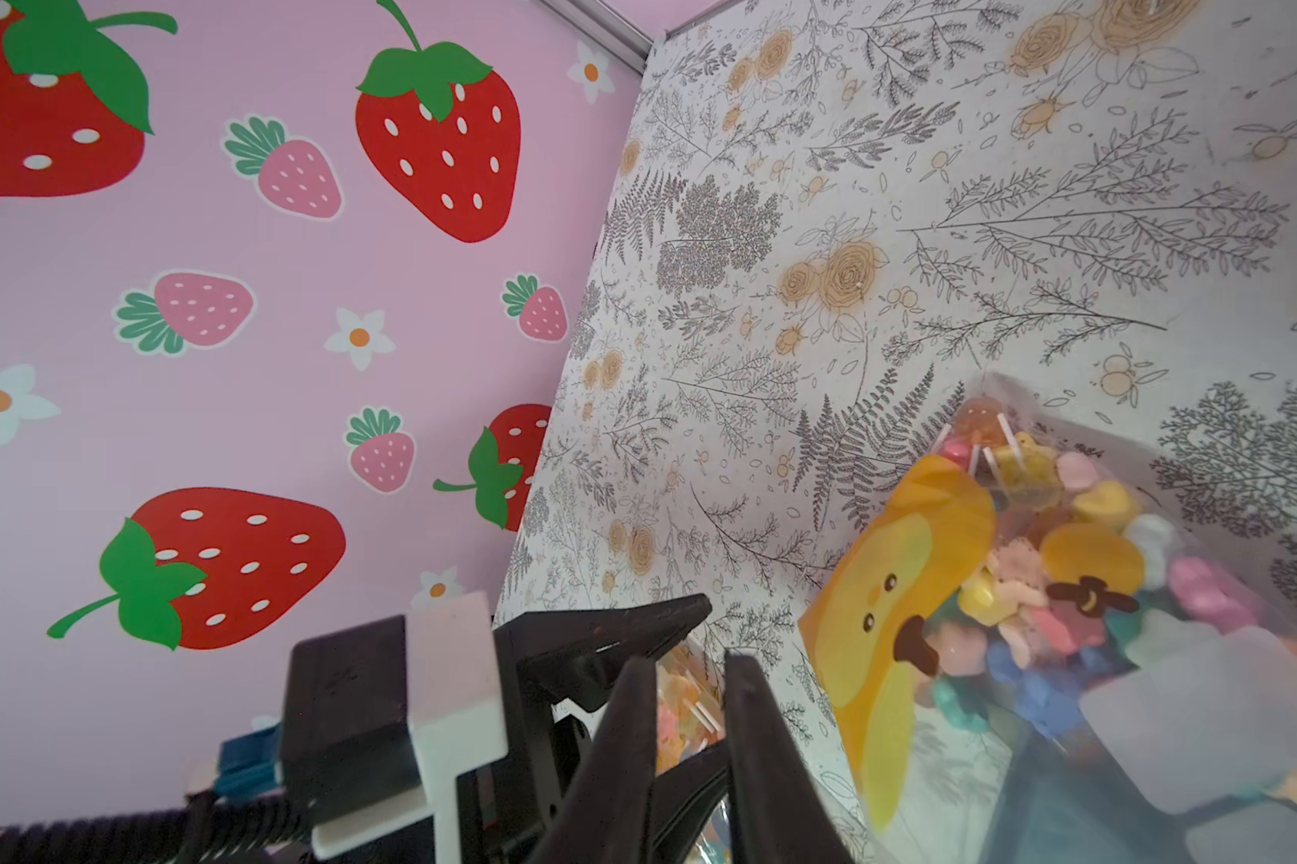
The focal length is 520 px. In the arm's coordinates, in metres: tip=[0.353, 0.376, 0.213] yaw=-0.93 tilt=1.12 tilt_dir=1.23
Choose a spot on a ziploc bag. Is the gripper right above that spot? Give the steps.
Ziploc bag: pixel (1025, 609)
Going straight down, the gripper lands at: (689, 691)
Error right in the image ≈ 0.013 m
Error up in the image ≈ 0.015 m
Image right, in the arm's axes = (cos(yaw), sin(yaw)) = (cos(-0.93), sin(-0.93)) = (0.598, -0.802)
Image up, in the arm's axes = (-sin(yaw), cos(yaw)) = (0.802, 0.598)
Move = error right × image right + error up × image up = 0.013 × (0.598, -0.802) + 0.015 × (0.802, 0.598) = (0.020, -0.001) m
Goal = tip + move = (0.353, 0.376) + (0.020, -0.001) = (0.373, 0.375) m
Distance to move = √(0.020² + (-0.001)²) = 0.02002 m
Lined up (within 0.02 m)? 0.02002 ≥ 0.02, so no
